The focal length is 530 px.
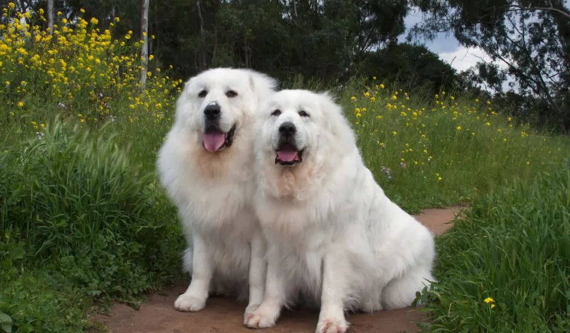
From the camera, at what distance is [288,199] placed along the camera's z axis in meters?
3.16

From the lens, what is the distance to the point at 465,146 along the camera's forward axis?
8891mm

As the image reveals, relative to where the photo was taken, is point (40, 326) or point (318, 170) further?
point (318, 170)

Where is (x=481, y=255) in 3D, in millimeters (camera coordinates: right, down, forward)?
(1144, 515, 3090)

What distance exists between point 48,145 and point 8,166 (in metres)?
0.34

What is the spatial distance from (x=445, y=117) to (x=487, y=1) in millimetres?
13847

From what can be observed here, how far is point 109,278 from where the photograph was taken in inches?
137

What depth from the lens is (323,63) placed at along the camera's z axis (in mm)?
24016

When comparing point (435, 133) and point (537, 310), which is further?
point (435, 133)

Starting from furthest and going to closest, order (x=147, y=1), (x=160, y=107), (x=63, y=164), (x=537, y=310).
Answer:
1. (x=147, y=1)
2. (x=160, y=107)
3. (x=63, y=164)
4. (x=537, y=310)

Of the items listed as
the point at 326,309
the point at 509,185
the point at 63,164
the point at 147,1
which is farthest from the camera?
the point at 147,1

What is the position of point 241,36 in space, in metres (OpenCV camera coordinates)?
(-2.10, -6.32, 25.89)

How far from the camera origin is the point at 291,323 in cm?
324

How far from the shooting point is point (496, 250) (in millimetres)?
2965

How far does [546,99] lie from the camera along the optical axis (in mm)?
22688

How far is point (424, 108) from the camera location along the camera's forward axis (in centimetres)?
967

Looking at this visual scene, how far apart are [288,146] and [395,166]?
177 inches

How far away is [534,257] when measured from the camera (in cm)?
275

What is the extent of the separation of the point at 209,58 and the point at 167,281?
24.5 metres

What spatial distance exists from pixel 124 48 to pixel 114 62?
1.00 m

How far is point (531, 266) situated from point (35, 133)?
14.5 ft

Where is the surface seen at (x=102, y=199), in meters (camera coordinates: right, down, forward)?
(-1.28, 0.23, 3.72)
